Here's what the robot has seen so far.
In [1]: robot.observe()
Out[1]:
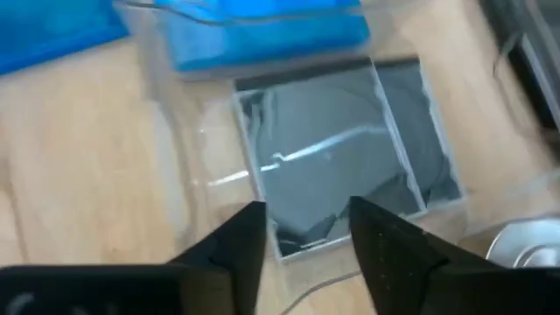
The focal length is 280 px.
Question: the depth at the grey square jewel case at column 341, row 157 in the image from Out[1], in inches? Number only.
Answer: 10.1

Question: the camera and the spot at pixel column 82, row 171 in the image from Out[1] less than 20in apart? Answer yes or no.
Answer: Yes.

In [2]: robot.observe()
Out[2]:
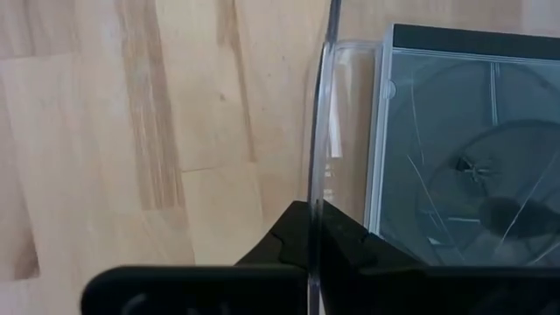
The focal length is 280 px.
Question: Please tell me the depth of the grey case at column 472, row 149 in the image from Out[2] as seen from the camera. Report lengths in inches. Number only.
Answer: 7.2

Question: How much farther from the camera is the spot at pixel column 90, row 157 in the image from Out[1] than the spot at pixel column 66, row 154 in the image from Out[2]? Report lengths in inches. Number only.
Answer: 2.3

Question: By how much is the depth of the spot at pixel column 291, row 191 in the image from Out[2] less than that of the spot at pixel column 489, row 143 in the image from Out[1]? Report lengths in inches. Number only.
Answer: 4.4

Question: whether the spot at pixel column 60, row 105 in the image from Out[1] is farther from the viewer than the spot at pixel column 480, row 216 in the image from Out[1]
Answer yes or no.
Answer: No.

